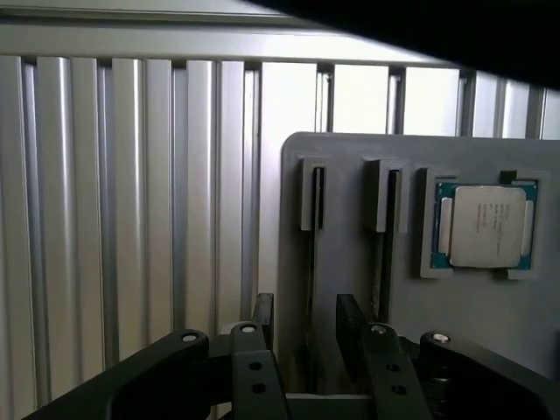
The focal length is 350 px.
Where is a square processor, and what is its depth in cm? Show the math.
Pixel: (483, 222)
Edges: (434, 224), (532, 226)
Size in pixels = √((532 - 434)² + (226 - 224)²) = 98 px
Actual size ≈ 5.2 cm
Distance = focal length × actual size / size in pixels = 350 × 5.2 / 98 = 18.6 cm
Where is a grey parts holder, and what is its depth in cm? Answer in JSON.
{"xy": [372, 240], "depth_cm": 18.9}
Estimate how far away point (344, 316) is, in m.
0.134
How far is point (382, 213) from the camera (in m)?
0.165
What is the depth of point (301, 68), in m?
0.189
